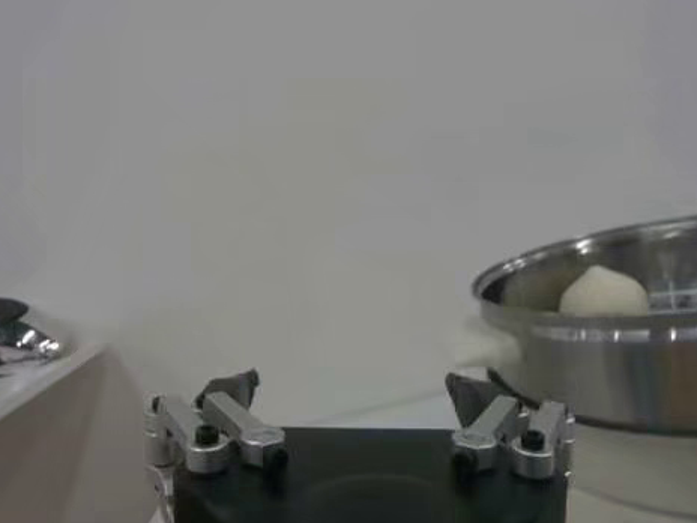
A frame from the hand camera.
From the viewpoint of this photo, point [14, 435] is 75.5 cm away.
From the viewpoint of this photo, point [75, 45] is 66.8 cm away.
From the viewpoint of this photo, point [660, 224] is 49.1 cm away.
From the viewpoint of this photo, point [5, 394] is 53.6 cm away.
